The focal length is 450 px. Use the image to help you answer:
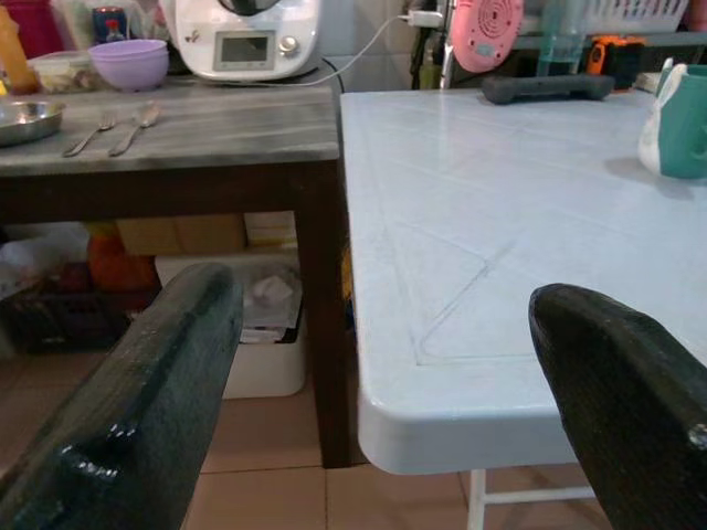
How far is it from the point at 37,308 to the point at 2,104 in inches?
29.34

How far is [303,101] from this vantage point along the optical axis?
0.766m

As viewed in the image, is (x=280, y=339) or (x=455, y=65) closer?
(x=455, y=65)

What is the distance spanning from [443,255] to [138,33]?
107.1 cm

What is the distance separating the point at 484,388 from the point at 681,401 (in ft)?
0.513

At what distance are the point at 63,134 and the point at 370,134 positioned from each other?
43.8cm

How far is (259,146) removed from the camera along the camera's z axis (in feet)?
1.841

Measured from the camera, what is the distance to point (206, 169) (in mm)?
561

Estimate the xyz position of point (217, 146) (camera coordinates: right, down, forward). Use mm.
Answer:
(-177, -149, 566)

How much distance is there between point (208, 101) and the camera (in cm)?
78.8

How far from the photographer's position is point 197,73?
2.832ft

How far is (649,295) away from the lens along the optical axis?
0.275m

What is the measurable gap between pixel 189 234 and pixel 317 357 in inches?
21.41

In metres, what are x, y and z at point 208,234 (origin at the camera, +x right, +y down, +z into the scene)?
(-0.378, -0.074, 1.136)

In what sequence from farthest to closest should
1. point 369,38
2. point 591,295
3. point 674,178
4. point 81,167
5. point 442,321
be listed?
1. point 369,38
2. point 81,167
3. point 674,178
4. point 442,321
5. point 591,295

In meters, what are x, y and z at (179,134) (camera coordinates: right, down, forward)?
(-0.246, -0.180, 0.617)

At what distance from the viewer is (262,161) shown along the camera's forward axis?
0.552 metres

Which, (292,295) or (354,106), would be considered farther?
(292,295)

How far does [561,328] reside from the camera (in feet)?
0.291

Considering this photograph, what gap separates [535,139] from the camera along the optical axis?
1.824 feet

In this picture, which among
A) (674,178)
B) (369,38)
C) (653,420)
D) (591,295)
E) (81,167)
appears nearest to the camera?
(653,420)

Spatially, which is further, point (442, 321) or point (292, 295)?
point (292, 295)

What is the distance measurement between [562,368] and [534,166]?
17.01 inches
